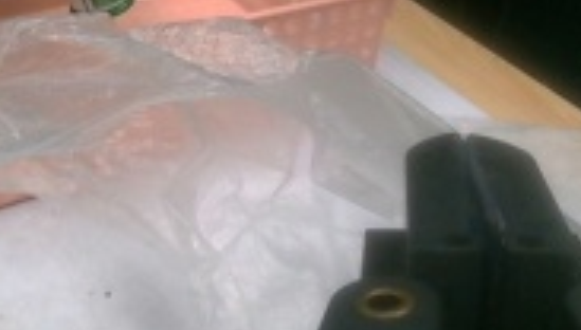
- So how far is the surface at [436, 58] from the surface at [500, 201], in cm? Roughly is fine. Answer in JSON.
- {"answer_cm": 48}
- Between the surface at [515, 306] and the surface at [433, 65], how far is it, in cm? Roughly is fine. Answer in JSON.
- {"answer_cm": 48}
- Guess how far the surface at [433, 65] is from the lens. Report lengths in cm. Roughly is fine. Answer in JSON.
- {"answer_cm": 54}
